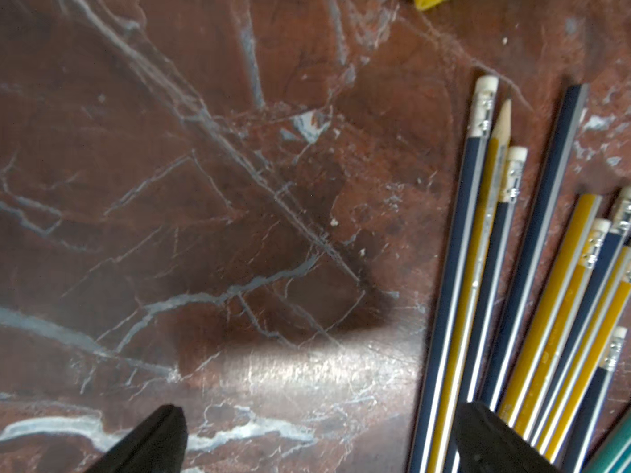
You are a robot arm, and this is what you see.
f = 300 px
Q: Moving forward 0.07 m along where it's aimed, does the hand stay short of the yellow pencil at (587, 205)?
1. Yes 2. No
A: 2. No
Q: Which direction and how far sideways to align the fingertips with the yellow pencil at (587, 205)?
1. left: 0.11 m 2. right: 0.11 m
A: 2. right: 0.11 m
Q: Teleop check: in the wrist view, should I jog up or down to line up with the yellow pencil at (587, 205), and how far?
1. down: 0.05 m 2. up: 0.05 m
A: 2. up: 0.05 m
